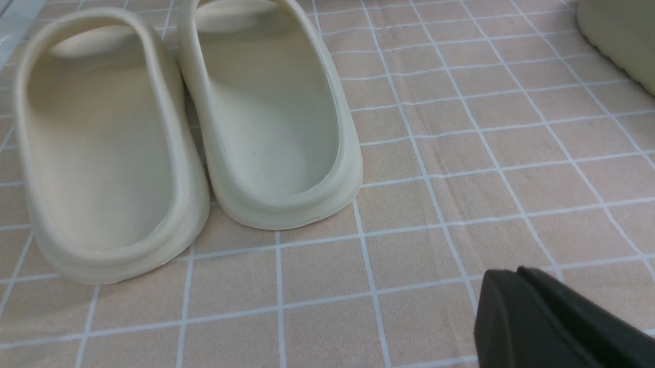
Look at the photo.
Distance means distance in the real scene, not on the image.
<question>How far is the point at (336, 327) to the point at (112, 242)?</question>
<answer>~12.7 centimetres</answer>
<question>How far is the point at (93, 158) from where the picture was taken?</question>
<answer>~29.8 centimetres</answer>
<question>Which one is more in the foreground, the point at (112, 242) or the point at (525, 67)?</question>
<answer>the point at (112, 242)</answer>
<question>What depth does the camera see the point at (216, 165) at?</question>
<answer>~26.7 centimetres</answer>
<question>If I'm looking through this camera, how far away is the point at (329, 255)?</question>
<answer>~25.5 centimetres</answer>
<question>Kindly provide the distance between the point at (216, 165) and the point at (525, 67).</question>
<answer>~26.0 centimetres</answer>
